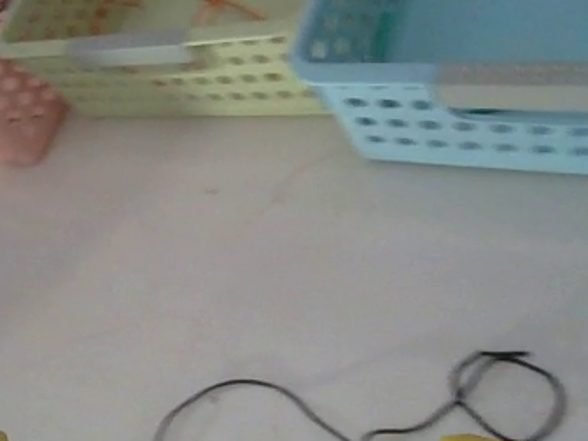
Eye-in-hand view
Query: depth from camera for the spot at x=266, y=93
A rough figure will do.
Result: 37 centimetres
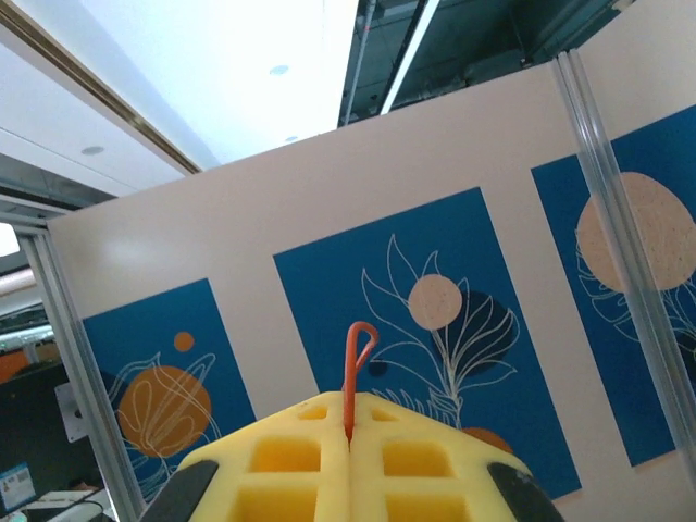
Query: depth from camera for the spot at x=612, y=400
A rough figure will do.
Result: 82 centimetres
